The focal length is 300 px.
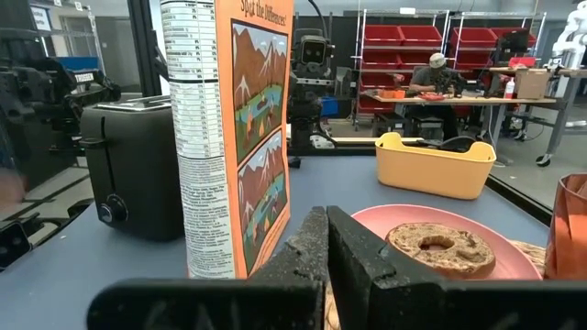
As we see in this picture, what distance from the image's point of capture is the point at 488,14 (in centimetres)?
368.0

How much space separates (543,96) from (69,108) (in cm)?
368.2

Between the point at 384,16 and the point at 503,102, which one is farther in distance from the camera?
the point at 384,16

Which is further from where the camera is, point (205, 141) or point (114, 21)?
point (114, 21)

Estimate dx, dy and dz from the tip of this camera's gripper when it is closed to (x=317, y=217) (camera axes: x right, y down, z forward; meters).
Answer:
(-0.003, -0.003, -0.017)

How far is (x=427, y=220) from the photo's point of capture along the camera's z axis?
1.283ft

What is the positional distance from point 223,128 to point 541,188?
3.196 metres

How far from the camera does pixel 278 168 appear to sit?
0.379m

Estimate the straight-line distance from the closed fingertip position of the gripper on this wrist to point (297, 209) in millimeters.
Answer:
376

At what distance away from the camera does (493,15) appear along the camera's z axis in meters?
3.682

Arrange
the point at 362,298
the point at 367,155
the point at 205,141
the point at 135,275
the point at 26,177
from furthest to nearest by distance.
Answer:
the point at 26,177 > the point at 367,155 > the point at 135,275 > the point at 205,141 > the point at 362,298

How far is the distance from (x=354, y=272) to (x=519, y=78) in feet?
11.809

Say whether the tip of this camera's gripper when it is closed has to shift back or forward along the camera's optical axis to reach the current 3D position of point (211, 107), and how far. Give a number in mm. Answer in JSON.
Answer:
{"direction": "forward", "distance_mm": 94}

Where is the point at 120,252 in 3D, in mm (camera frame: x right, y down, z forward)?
(-225, 111, 379)

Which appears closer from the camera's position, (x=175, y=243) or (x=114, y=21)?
(x=175, y=243)

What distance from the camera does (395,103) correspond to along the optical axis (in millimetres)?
2828

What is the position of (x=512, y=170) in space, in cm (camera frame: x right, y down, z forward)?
(220.0, 3.1, 294.3)

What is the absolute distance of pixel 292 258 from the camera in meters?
0.066

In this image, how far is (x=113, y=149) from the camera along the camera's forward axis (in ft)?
1.153

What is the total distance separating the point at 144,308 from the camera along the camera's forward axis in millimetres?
35

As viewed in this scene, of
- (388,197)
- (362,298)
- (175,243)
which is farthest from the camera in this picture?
(388,197)

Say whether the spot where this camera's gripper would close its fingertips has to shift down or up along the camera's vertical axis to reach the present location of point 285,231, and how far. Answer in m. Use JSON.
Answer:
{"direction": "down", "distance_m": 0.073}

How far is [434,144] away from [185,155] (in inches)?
27.92

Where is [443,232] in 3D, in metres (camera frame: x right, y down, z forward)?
(0.182, 0.080, 0.356)

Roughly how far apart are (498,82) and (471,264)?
350.2 centimetres

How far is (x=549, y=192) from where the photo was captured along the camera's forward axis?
2.450 m

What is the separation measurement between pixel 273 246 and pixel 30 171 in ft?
10.056
